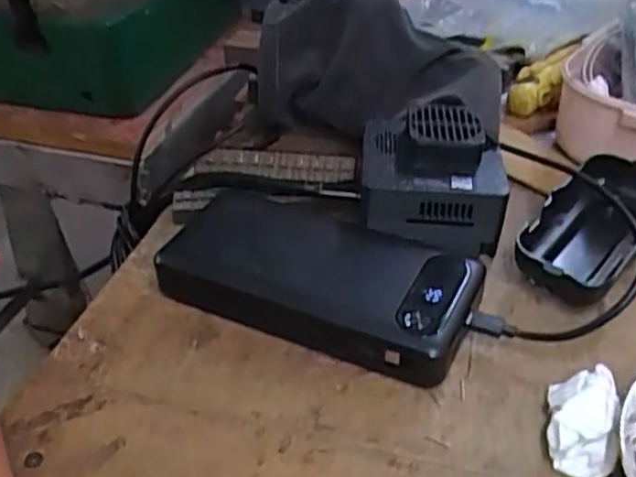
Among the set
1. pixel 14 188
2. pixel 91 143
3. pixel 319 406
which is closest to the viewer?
pixel 319 406

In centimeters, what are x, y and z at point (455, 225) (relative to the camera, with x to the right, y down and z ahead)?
(7.0, -0.7, 36.6)

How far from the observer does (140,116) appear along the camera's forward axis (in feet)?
1.85

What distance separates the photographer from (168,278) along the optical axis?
358 millimetres

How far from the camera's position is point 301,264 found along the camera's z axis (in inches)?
13.82

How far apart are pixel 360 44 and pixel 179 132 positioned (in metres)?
0.22

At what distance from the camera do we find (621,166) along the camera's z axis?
0.40m

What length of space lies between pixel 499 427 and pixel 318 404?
78mm

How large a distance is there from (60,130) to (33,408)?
317 mm

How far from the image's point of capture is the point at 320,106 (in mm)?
441

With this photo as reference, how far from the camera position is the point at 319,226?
1.236 feet

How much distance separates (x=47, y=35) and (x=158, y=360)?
1.166 ft

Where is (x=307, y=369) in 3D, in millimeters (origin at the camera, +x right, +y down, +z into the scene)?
(-5, 60, 329)

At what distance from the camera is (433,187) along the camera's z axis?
1.166 ft

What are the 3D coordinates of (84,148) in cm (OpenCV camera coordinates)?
(-18.3, -7.0, 56.6)

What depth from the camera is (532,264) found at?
341mm

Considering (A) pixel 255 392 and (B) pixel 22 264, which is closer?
(A) pixel 255 392

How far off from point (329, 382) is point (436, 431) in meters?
0.05

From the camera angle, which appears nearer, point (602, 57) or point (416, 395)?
point (416, 395)

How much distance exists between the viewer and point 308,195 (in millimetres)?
394

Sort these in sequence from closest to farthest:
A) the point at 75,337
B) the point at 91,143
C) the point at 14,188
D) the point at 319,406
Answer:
1. the point at 319,406
2. the point at 75,337
3. the point at 91,143
4. the point at 14,188

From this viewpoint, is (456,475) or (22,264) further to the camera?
(22,264)

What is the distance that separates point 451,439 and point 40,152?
16.88 inches
